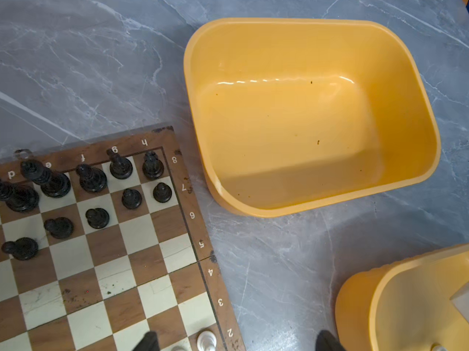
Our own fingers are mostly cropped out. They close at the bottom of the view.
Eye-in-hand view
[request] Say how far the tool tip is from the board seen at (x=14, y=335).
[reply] 18.2 cm
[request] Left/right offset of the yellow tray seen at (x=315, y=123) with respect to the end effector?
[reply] 9.3 cm right
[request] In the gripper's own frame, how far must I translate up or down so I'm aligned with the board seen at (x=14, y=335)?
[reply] 6.8 cm down
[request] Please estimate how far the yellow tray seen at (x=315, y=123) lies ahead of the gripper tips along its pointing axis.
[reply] 23.8 cm
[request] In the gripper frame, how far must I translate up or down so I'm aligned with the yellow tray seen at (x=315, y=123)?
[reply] 3.8 cm up
